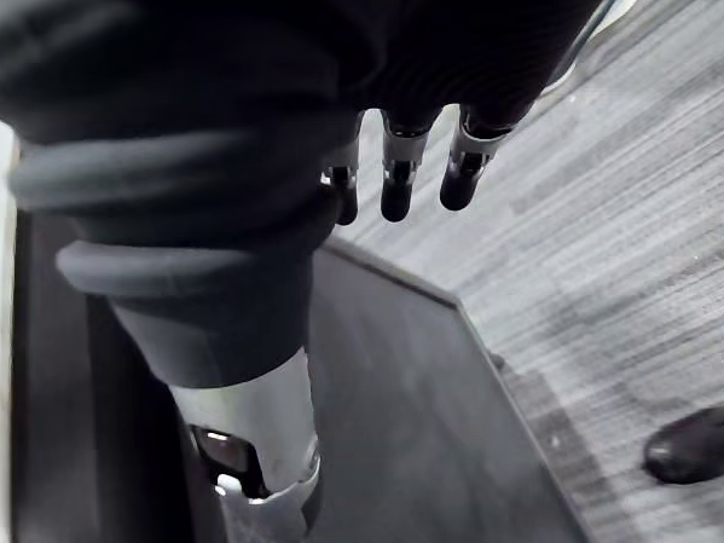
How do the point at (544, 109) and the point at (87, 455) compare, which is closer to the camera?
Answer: The point at (87, 455), it seems.
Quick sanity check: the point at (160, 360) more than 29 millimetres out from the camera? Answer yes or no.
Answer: Yes
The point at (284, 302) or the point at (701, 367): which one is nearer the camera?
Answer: That's the point at (284, 302).
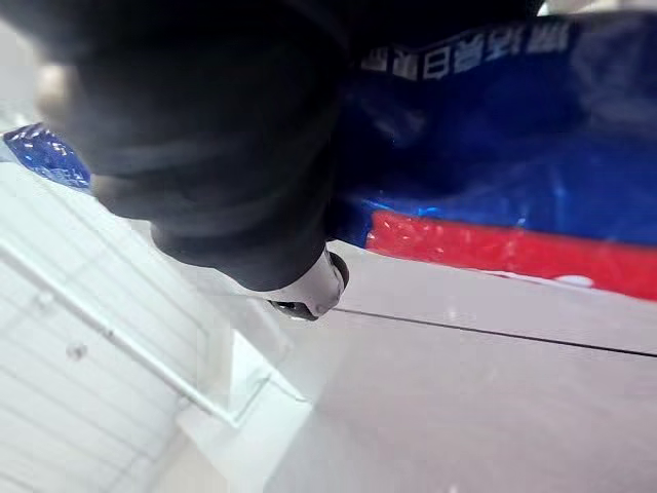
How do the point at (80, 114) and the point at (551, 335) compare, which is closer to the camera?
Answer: The point at (80, 114), it seems.
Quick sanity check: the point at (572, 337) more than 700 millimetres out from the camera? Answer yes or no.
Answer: No
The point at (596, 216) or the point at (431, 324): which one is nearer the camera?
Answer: That's the point at (596, 216).
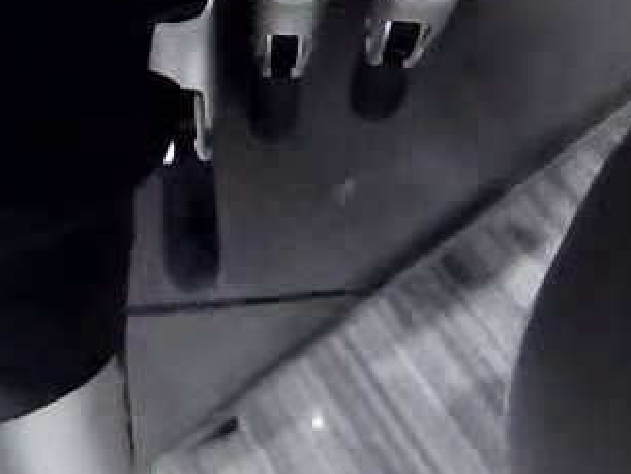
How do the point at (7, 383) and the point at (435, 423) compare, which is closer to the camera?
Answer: The point at (7, 383), it seems.
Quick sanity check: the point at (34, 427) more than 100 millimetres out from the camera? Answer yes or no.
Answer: No
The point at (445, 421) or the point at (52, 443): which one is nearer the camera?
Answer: That's the point at (52, 443).
